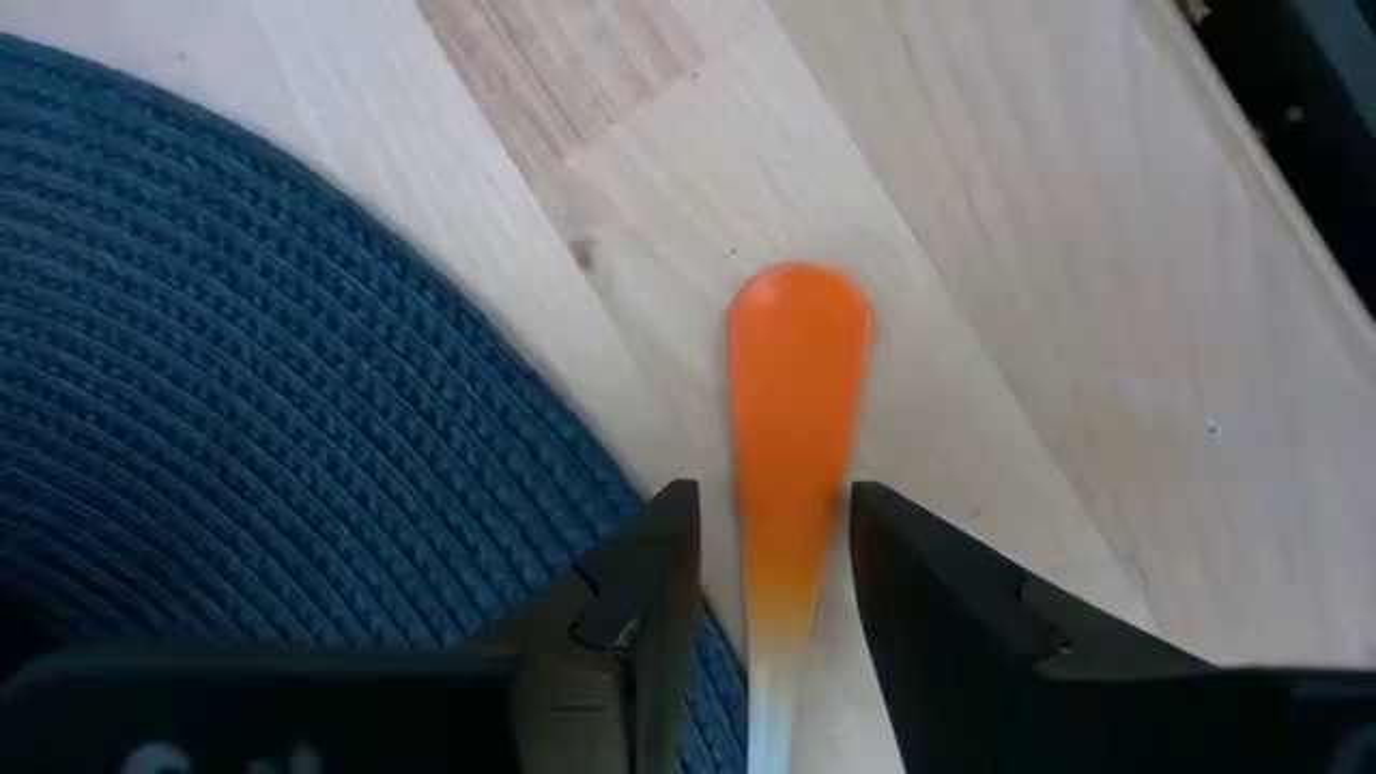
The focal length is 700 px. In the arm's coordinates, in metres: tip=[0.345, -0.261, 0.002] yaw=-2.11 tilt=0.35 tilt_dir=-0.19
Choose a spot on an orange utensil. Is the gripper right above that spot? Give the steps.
Orange utensil: at (796, 388)
Where the gripper would land: (761, 503)
Error right in the image ≈ 0.006 m
Error up in the image ≈ 0.020 m
Image right, in the arm's axes = (cos(yaw), sin(yaw)) = (cos(-2.11), sin(-2.11)) = (-0.513, -0.858)
Image up, in the arm's axes = (-sin(yaw), cos(yaw)) = (0.858, -0.513)
Move = error right · image right + error up · image up = 0.006 · (-0.513, -0.858) + 0.020 · (0.858, -0.513) = (0.014, -0.015) m
Goal = tip + move = (0.345, -0.261) + (0.014, -0.015) = (0.359, -0.276) m
Distance to move = √(0.014² + (-0.015)²) = 0.021 m
Lined up (within 0.02 m)? 0.021 ≥ 0.02, so no
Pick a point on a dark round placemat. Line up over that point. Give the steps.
Dark round placemat: at (216, 431)
Where the gripper would land: (761, 503)
Error right in the image ≈ -0.103 m
Error up in the image ≈ 0.012 m
Image right, in the arm's axes = (cos(yaw), sin(yaw)) = (cos(-2.11), sin(-2.11)) = (-0.513, -0.858)
Image up, in the arm's axes = (-sin(yaw), cos(yaw)) = (0.858, -0.513)
Move = error right · image right + error up · image up = -0.103 · (-0.513, -0.858) + 0.012 · (0.858, -0.513) = (0.063, 0.082) m
Goal = tip + move = (0.345, -0.261) + (0.063, 0.082) = (0.408, -0.179) m
Distance to move = √(0.063² + 0.082²) = 0.103 m
Lined up already (within 0.02 m)? 0.103 ≥ 0.02, so no
